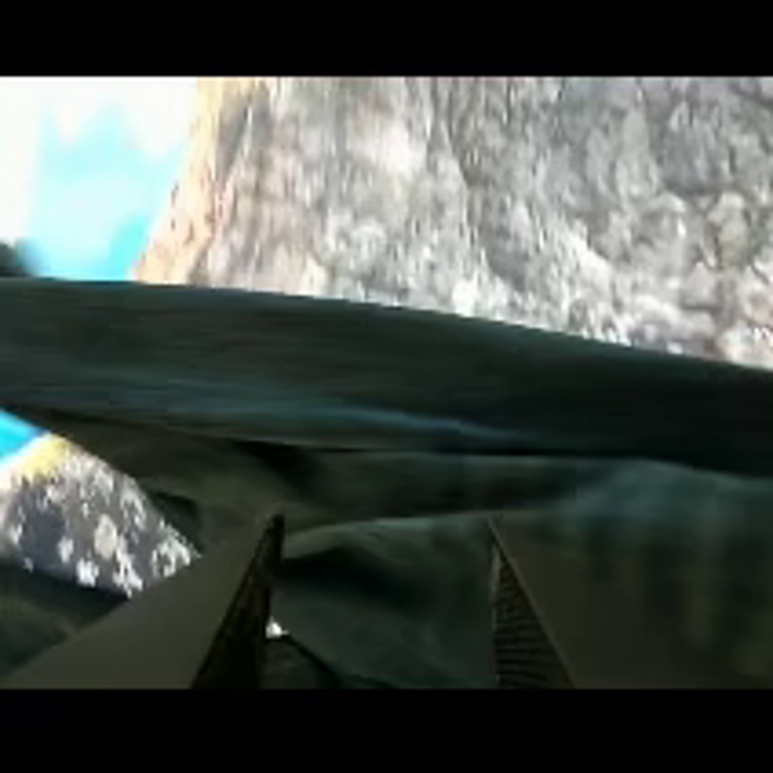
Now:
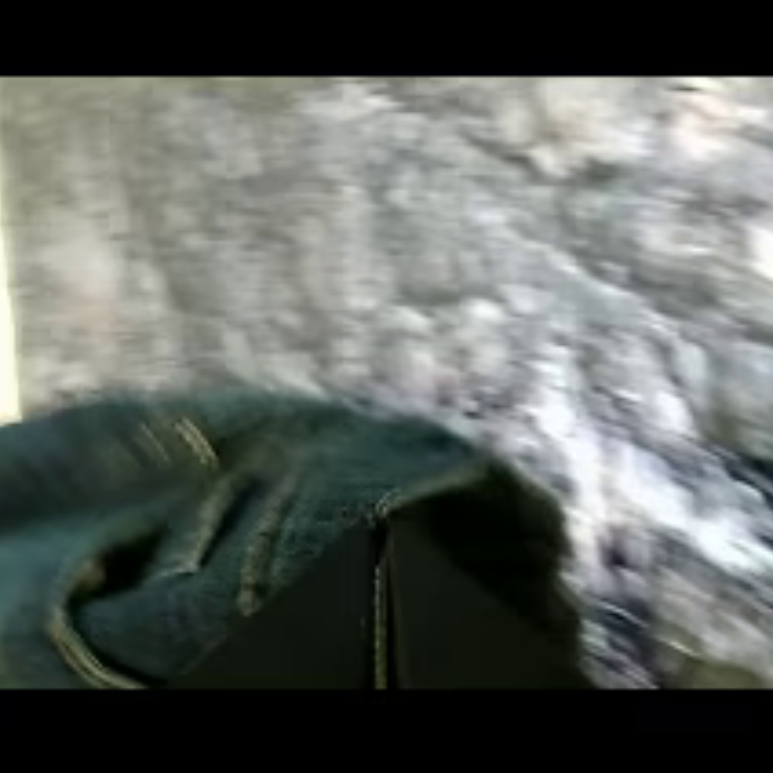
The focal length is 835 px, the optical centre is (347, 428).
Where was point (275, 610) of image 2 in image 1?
on the gripper
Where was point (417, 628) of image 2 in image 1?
on the gripper
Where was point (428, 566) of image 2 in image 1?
on the gripper
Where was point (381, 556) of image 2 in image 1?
on the gripper
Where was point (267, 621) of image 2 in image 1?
on the gripper
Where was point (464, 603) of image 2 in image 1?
on the gripper
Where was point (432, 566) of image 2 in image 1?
on the gripper
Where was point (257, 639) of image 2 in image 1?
on the gripper
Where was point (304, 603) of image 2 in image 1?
on the gripper
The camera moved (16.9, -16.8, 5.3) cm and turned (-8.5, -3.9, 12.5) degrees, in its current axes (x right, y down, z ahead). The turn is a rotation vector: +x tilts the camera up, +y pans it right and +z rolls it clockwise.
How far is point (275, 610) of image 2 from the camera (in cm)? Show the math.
In image 1: it moves with the camera, so can't triangulate
Estimated depth ≈ 12.0 cm
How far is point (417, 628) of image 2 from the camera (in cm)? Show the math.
In image 1: it moves with the camera, so can't triangulate
Estimated depth ≈ 12.2 cm
